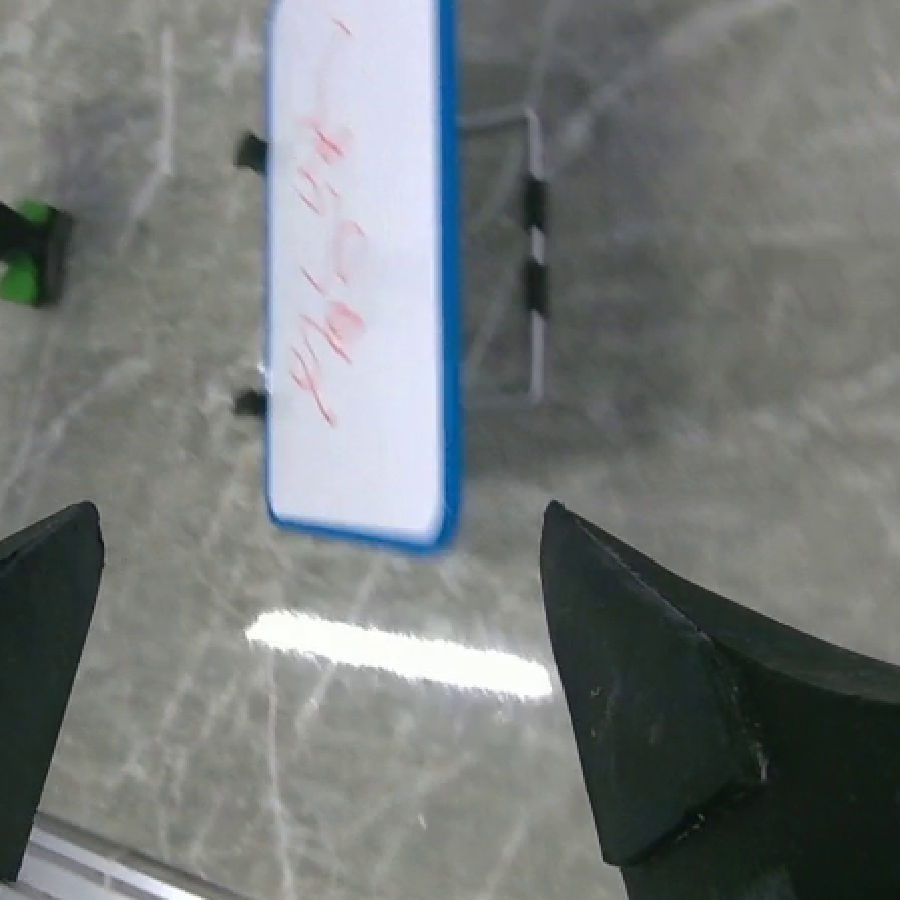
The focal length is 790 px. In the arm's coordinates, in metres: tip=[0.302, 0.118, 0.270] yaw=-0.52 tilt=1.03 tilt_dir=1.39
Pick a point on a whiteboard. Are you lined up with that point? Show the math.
Whiteboard: pixel (362, 87)
Going straight down, the gripper lands at: (603, 498)
Error right in the image ≈ -0.067 m
Error up in the image ≈ 0.167 m
Image right, in the arm's axes = (cos(yaw), sin(yaw)) = (cos(-0.52), sin(-0.52)) = (0.868, -0.497)
Image up, in the arm's axes = (-sin(yaw), cos(yaw)) = (0.497, 0.868)
Move = error right × image right + error up × image up = -0.067 × (0.868, -0.497) + 0.167 × (0.497, 0.868) = (0.025, 0.178) m
New position = tip + move = (0.302, 0.118) + (0.025, 0.178) = (0.327, 0.296) m
Distance to move = √(0.025² + 0.178²) = 0.180 m
Lined up (within 0.02 m)? 0.180 ≥ 0.02, so no
